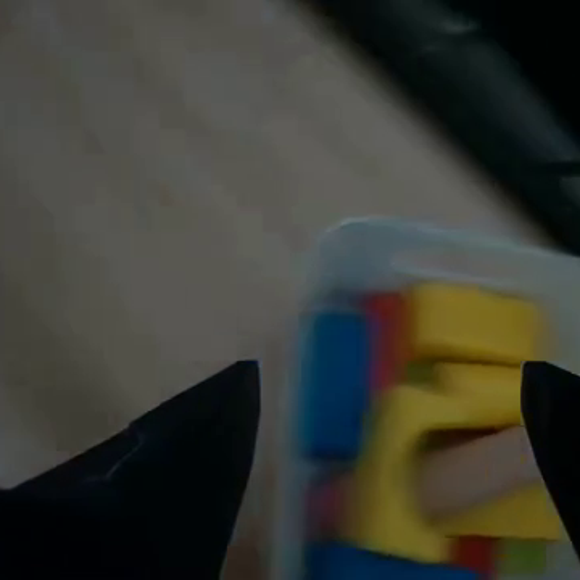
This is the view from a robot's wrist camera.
For the blue bar block seen at (327, 553) to have a smaller x coordinate than the yellow block seen at (485, 385), which way must the x-axis increase across the image: left or right?
Right.

If you sort the yellow block seen at (485, 385) and the blue bar block seen at (327, 553) by x ascending, which is at index 0, the yellow block seen at (485, 385) or the blue bar block seen at (327, 553)?
The blue bar block.

